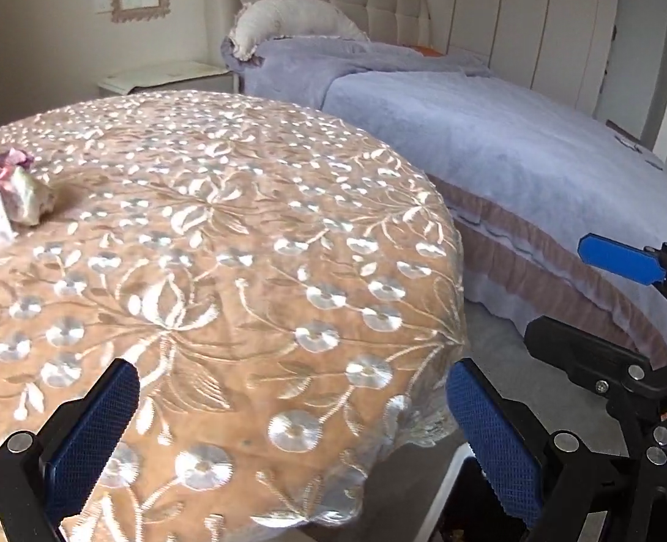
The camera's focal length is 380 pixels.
Estimate depth: the round table located at (190, 281).
A. 0.738 m
B. 0.238 m
C. 0.419 m
B.
For this image, is the surface at (371, 368) less than 0.1 m away from the camera?
A. No
B. Yes
A.
How far from the camera would you say the surface at (443, 262) is?
A. 0.136 m
B. 0.615 m
C. 1.307 m
D. 0.289 m
D.
Find which of the surface at (201, 174) and the surface at (519, 484) lies farther from the camera.
A. the surface at (519, 484)
B. the surface at (201, 174)
B.
